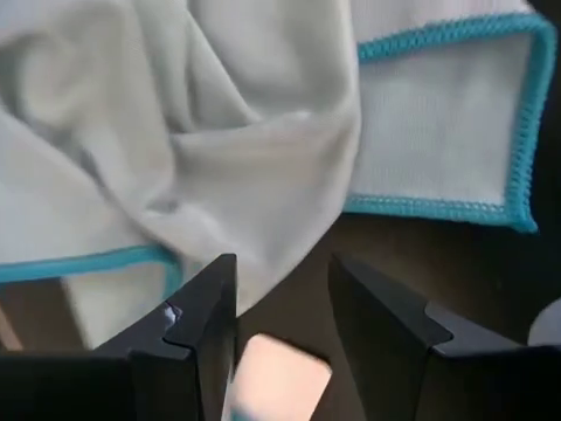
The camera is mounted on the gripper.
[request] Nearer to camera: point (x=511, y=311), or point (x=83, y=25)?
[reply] Point (x=83, y=25) is the nearer one.
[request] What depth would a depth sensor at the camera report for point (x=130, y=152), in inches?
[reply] Estimated at 5.1 inches.
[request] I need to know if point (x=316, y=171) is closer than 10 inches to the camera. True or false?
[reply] True.
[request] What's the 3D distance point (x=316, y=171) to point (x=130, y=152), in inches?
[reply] It comes to 2.5 inches.
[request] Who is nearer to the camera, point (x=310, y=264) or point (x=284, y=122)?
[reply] Point (x=284, y=122) is closer to the camera.
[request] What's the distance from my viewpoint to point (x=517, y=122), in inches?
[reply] I'd estimate 4.9 inches.
